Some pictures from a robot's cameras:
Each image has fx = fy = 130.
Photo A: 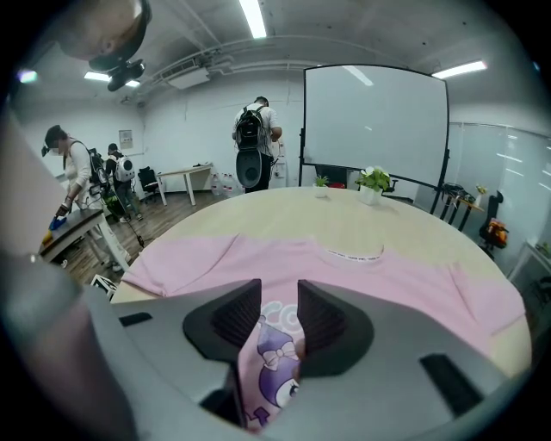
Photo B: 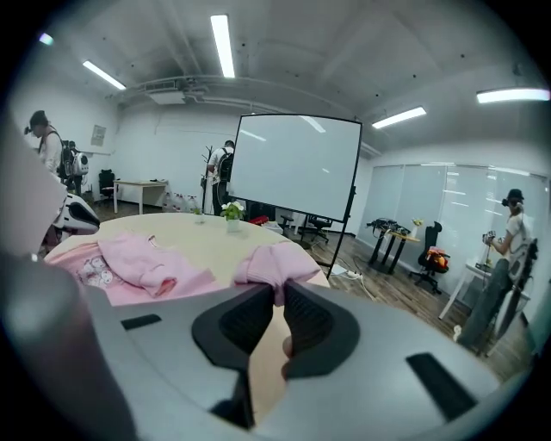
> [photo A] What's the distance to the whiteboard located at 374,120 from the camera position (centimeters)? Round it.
71 cm from the camera.
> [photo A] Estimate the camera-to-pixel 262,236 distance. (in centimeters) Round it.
It's about 27 cm away.
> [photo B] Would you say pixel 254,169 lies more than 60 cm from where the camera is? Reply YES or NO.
YES
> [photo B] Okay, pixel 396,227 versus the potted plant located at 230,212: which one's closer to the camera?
The potted plant located at 230,212 sits closer.
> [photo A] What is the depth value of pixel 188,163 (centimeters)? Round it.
Its depth is about 296 cm.
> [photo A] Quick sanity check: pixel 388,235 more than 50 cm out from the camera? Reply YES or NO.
NO
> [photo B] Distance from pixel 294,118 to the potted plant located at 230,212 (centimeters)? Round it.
Roughly 104 cm.
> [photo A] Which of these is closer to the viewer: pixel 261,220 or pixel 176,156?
Going with pixel 261,220.
